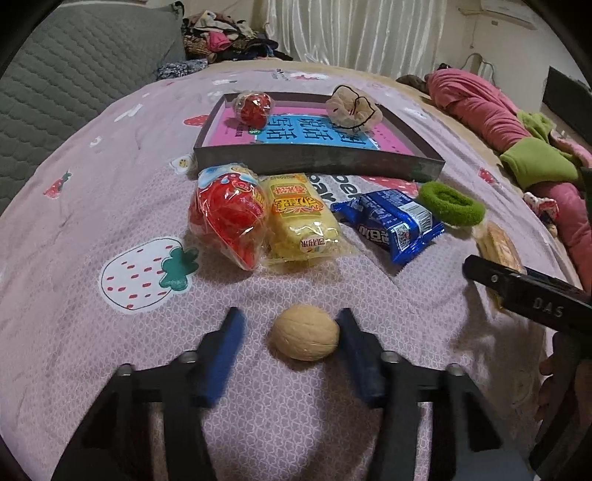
The camera is separated from the spot at [433, 180] by 0.251 m.
Between the spot at [371, 135] and the spot at [293, 57], the greater distance from the camera belongs to the spot at [293, 57].
A string stretched from the spot at [371, 135] to the spot at [367, 227] would measure 0.230 m.
Taking the spot at [410, 292] as the reference, the spot at [332, 120] is farther away by 0.169 m.
The range from the camera to the spot at [367, 227] is 0.166 m.
The depth of the spot at [414, 157] is 0.226 m.
The segment joining the spot at [410, 292] and the spot at [293, 57] has a length of 2.462 m.
